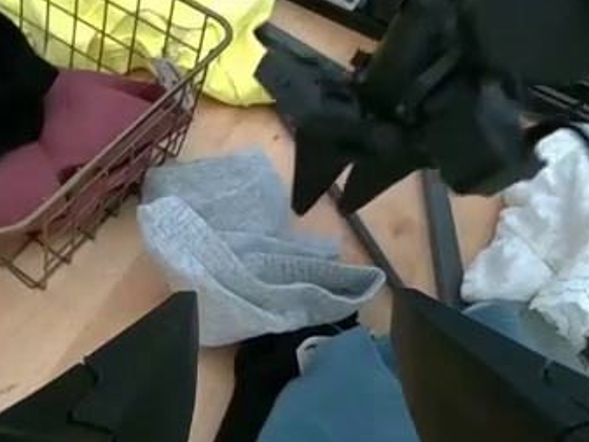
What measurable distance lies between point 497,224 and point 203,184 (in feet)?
0.834

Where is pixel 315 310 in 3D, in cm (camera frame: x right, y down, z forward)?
(1.2, 5.5, 35.6)

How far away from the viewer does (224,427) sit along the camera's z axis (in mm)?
333

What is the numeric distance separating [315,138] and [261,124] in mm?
230

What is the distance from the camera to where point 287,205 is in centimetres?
41.8

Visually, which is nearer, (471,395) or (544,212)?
(471,395)

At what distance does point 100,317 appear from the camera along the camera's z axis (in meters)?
0.370

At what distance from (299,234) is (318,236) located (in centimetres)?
1.9

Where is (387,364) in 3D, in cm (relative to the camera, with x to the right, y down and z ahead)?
(5.3, 8.3, 33.6)

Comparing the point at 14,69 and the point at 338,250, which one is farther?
the point at 338,250

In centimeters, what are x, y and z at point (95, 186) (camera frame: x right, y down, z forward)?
(-13.9, -2.4, 38.1)

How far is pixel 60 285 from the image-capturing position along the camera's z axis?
14.75 inches

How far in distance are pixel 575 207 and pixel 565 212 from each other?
10mm

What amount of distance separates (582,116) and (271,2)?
0.332 m

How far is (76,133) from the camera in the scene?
0.381 metres

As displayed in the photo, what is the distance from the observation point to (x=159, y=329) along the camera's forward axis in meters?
0.085

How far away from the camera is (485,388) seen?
0.247 feet

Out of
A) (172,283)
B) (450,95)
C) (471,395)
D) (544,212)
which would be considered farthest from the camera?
(544,212)

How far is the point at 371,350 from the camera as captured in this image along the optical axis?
32.7 centimetres

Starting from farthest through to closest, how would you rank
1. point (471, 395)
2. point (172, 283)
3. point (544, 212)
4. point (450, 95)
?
point (544, 212) → point (172, 283) → point (450, 95) → point (471, 395)

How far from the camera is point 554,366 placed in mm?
77

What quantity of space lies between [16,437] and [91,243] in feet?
1.250

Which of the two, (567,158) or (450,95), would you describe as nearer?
(450,95)
